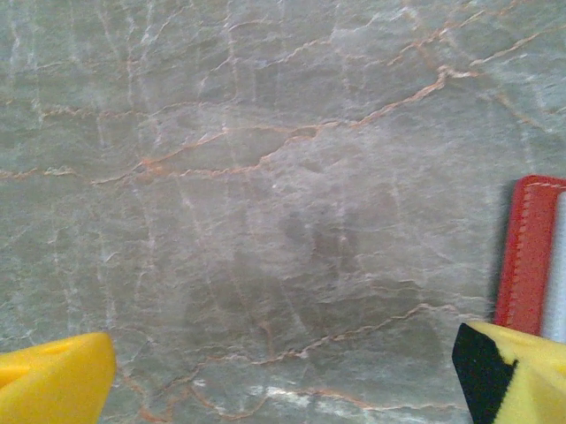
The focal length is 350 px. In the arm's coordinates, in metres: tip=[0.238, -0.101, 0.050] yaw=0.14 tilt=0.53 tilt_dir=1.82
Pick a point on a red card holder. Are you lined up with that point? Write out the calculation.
Red card holder: at (519, 306)
Going straight down, the gripper lands at: (291, 309)
Error right in the image: about 0.081 m
Error up in the image: about 0.003 m
Image right, in the arm's axes = (cos(yaw), sin(yaw)) = (cos(0.14), sin(0.14)) = (0.990, 0.140)
Image up, in the arm's axes = (-sin(yaw), cos(yaw)) = (-0.140, 0.990)
Move = error right * image right + error up * image up = 0.081 * (0.990, 0.140) + 0.003 * (-0.140, 0.990) = (0.080, 0.014) m
Target = tip + move = (0.238, -0.101) + (0.080, 0.014) = (0.318, -0.087) m
Distance to move = sqrt(0.080^2 + 0.014^2) = 0.081 m
Lined up (within 0.02 m)? 0.081 >= 0.02, so no
